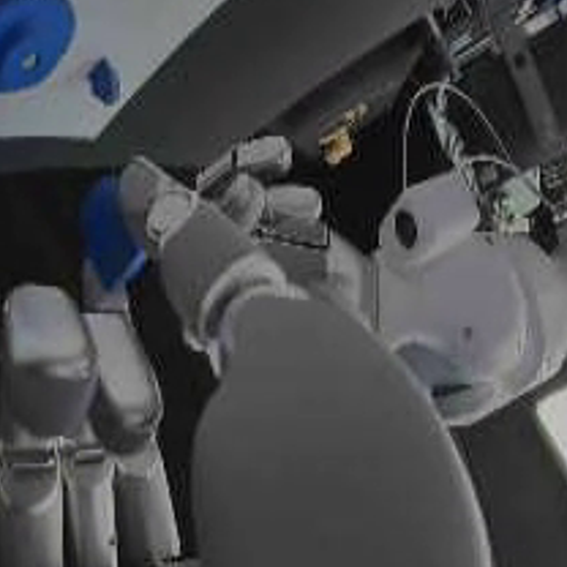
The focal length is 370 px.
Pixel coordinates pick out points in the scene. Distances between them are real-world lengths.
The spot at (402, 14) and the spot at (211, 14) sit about 398 millimeters from each other.
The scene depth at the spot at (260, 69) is 449 millimeters.
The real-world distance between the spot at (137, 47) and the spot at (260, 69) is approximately 231 millimeters.
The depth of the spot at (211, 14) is 276 millimeters.
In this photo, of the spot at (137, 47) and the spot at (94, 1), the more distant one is the spot at (137, 47).
